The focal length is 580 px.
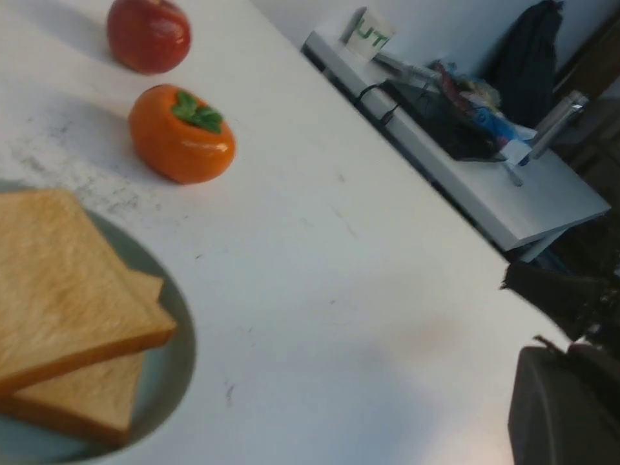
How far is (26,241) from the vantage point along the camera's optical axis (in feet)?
0.983

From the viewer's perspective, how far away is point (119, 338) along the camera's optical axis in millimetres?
288

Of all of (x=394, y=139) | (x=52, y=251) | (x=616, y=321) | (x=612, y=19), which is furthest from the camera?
(x=612, y=19)

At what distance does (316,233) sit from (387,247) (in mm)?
116

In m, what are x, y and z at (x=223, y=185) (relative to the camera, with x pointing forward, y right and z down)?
(0.534, -0.079, -0.043)

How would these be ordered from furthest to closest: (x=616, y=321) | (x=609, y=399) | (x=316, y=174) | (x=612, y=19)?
1. (x=612, y=19)
2. (x=316, y=174)
3. (x=616, y=321)
4. (x=609, y=399)

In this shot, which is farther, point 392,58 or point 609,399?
point 392,58

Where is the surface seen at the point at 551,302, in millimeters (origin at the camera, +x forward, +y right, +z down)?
(460, 193, 56)

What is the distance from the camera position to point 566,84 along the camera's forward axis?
2433 mm

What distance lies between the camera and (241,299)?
17.01 inches

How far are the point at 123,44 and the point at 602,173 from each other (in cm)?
225.4

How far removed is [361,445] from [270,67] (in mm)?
593

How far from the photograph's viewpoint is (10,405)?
25.1 cm

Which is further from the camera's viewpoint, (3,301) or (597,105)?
(597,105)

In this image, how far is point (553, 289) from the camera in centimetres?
46.0

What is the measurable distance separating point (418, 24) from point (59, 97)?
1.206m

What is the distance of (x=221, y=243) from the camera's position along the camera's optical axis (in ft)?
1.536

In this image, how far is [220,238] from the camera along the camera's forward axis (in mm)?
471

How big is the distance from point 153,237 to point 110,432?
181 millimetres

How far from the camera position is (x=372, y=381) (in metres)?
0.461

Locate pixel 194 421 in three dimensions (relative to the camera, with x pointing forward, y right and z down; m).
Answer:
(0.329, -0.065, 0.106)

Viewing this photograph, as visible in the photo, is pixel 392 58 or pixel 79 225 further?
pixel 392 58

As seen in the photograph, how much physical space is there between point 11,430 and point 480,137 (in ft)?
4.262
